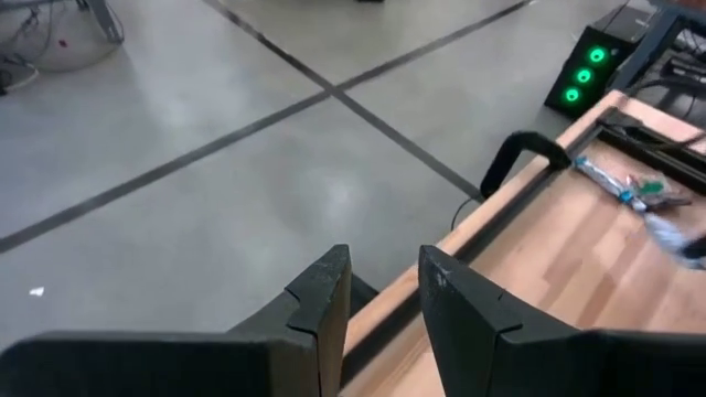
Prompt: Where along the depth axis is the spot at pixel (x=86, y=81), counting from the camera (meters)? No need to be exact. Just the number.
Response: 2.1

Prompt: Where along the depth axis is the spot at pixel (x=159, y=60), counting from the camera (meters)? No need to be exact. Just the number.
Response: 2.3

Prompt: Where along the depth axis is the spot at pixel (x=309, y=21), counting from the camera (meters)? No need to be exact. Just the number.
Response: 2.8

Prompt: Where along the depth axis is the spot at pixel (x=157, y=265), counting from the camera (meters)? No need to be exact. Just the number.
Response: 1.4

